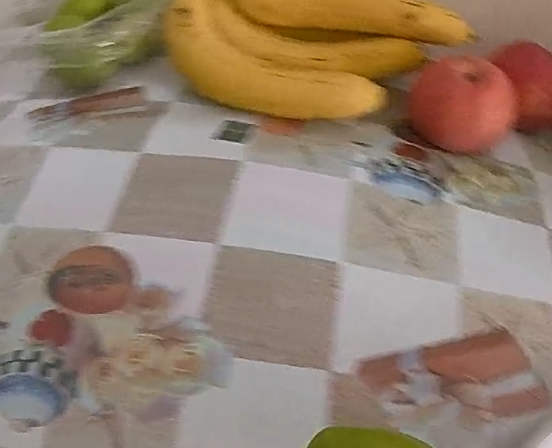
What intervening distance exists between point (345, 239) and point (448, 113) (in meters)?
0.112

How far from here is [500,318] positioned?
0.240m

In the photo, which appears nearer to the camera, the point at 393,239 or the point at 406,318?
the point at 406,318

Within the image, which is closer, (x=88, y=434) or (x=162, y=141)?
(x=88, y=434)

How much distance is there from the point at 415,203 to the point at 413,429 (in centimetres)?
13.9

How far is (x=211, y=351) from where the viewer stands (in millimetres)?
221

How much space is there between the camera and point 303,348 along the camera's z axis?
22.4cm

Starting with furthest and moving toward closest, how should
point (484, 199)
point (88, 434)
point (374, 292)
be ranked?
point (484, 199) → point (374, 292) → point (88, 434)

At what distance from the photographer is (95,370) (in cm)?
21.3

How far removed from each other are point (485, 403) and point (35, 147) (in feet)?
1.050

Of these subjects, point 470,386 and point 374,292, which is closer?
point 470,386

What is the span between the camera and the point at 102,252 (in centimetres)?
25.4

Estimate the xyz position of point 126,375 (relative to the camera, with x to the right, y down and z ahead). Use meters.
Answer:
(-0.072, 0.065, 0.212)

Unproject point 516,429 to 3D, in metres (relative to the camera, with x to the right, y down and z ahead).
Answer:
(0.116, 0.098, 0.200)

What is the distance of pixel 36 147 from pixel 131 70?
101 millimetres

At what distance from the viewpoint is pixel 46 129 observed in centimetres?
31.7

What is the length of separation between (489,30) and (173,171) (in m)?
0.295

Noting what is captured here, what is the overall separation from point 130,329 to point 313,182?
13.3 centimetres

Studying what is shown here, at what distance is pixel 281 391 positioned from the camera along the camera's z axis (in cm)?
21.0

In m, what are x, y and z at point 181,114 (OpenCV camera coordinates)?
(-0.066, -0.077, 0.327)

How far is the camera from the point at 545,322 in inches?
9.44

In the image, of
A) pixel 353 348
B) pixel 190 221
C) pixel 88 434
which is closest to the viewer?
pixel 88 434

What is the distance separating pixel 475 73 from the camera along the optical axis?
297 millimetres
